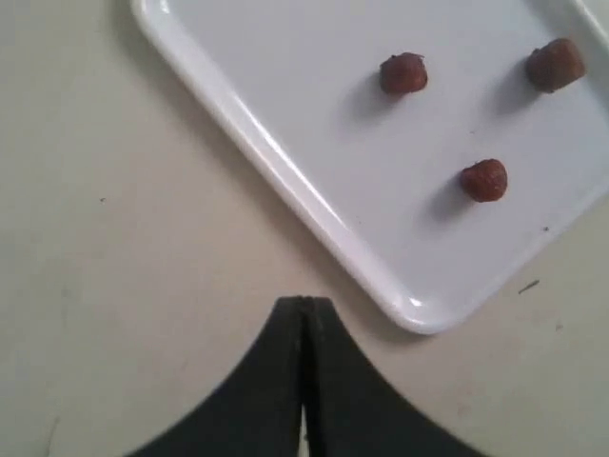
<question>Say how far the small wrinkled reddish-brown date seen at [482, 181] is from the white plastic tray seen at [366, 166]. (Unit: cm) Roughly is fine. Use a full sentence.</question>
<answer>Measured point to point, the small wrinkled reddish-brown date seen at [482, 181] and the white plastic tray seen at [366, 166] are 6 centimetres apart.</answer>
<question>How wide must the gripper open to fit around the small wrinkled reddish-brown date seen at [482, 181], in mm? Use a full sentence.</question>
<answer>The breadth of the small wrinkled reddish-brown date seen at [482, 181] is about 24 millimetres.</answer>
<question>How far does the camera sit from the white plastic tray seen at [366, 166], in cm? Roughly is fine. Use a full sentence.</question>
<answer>The range from the camera to the white plastic tray seen at [366, 166] is 26 centimetres.</answer>
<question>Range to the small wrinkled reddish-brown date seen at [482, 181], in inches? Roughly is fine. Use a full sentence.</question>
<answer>The small wrinkled reddish-brown date seen at [482, 181] has a depth from the camera of 10 inches.</answer>
